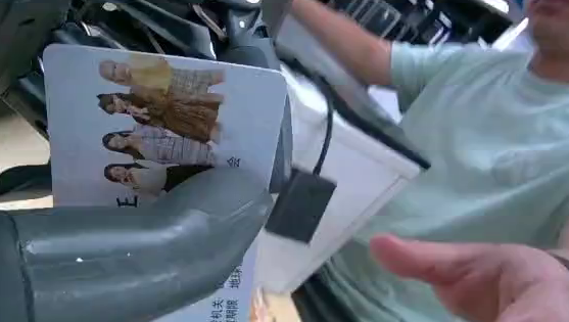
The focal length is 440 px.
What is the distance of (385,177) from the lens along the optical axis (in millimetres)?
499

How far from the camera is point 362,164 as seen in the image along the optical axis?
1.564 feet

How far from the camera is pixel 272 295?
1.952 ft

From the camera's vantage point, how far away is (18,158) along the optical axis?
0.454 metres

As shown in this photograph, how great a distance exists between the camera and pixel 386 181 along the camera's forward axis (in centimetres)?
50.3

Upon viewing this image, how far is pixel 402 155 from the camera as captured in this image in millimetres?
493

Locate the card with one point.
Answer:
[166,132]

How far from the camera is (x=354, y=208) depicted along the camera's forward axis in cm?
51.4
